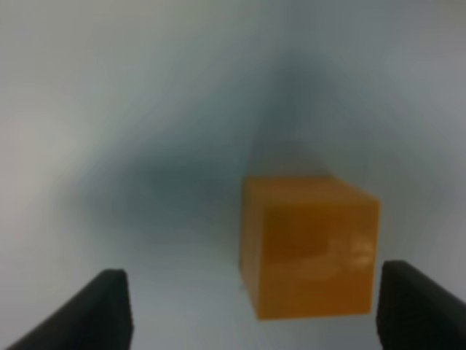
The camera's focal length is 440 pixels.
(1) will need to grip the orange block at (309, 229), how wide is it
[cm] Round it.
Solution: about 5 centimeters
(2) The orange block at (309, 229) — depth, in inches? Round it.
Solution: about 6 inches
